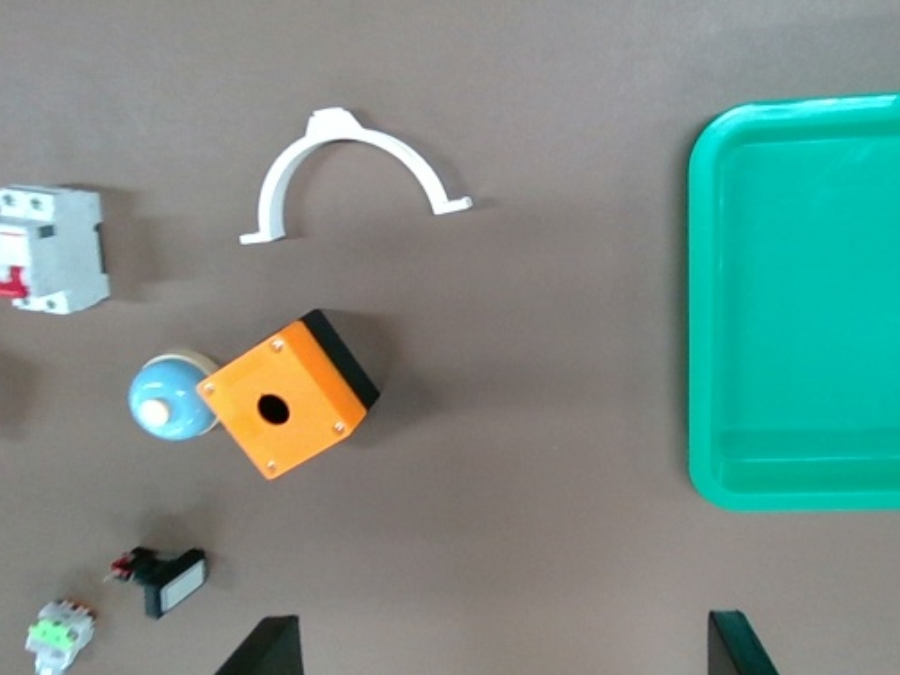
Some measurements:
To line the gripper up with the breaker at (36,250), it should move 301 mm left and 105 mm up.
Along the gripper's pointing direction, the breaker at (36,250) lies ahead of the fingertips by 271 mm.
